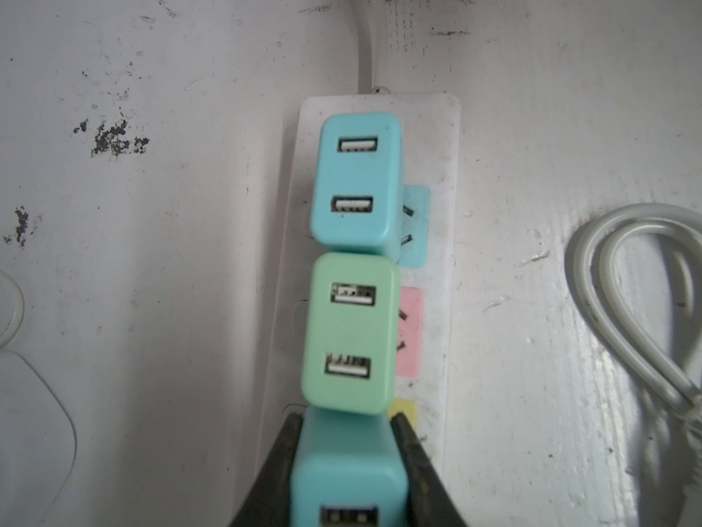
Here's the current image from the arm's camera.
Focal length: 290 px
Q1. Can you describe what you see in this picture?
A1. Pastel blue and green USB chargers are lined up over a white power strip on a scuffed white surface, with dark gripper fingers around the nearest one and a pale coiled cable to the right.

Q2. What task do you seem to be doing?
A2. Plugging in or unplugging a USB charger.

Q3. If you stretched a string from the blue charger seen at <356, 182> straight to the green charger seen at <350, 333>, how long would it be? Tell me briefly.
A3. Straight line: 4.1 cm.

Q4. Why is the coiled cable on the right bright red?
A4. It isn't red; it's whitish.

